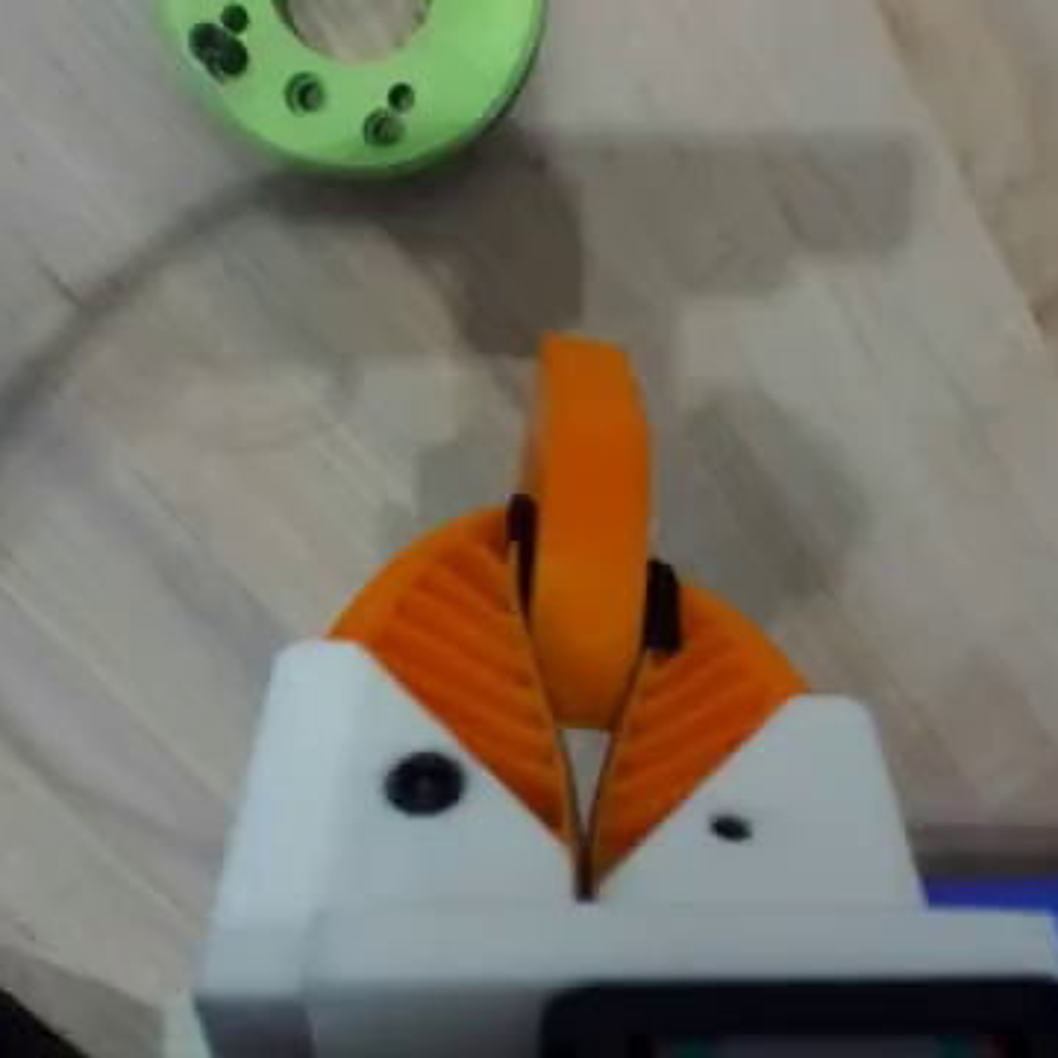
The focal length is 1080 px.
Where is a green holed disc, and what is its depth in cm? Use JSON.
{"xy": [360, 119], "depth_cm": 25.3}
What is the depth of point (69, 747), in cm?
31.9
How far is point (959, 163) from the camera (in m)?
0.295
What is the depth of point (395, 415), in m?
0.299
